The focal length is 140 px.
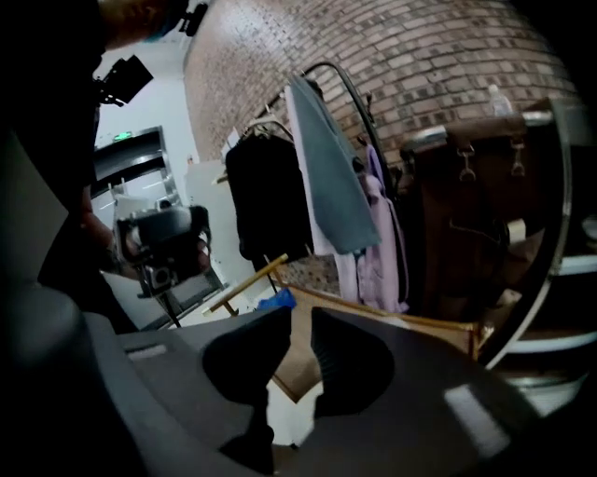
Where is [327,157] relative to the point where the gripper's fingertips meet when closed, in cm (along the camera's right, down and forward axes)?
(6.6, -22.6, 16.8)

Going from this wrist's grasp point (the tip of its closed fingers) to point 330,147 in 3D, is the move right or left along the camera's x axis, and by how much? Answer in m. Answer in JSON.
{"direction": "right", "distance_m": 0.071}

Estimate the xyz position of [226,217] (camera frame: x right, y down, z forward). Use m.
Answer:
(-0.898, -0.258, 1.596)

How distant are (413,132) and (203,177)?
1.917 metres

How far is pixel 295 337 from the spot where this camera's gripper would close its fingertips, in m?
0.344

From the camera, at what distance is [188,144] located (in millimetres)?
1863

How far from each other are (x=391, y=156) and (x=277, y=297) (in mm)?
762

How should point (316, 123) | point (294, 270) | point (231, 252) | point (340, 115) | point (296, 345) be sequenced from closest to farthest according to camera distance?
point (316, 123)
point (296, 345)
point (340, 115)
point (294, 270)
point (231, 252)

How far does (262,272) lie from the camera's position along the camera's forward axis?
21.52 inches

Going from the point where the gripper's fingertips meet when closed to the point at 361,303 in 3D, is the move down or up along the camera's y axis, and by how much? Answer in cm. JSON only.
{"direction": "down", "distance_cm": 21.0}

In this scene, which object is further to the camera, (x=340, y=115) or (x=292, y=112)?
(x=340, y=115)

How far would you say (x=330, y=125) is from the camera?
35.2 cm

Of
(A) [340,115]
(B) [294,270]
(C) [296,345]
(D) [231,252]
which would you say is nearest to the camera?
(C) [296,345]

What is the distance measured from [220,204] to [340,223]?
5.457 ft

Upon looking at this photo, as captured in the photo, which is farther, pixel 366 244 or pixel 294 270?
pixel 294 270

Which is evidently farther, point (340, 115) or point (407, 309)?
point (340, 115)

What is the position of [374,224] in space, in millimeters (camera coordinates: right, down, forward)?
(159, -29, 281)

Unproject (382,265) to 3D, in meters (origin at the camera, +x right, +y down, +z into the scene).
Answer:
(0.238, 0.079, 0.369)

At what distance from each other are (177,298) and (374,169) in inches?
133.18

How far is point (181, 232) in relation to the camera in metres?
0.108

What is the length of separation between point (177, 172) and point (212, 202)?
1292 mm

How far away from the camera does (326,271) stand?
1.074 metres

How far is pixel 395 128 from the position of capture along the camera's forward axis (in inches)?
17.50

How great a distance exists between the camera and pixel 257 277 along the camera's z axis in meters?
0.529

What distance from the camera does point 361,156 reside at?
0.599 meters

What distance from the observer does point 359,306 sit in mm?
361

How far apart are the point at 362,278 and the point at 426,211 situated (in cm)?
31.6
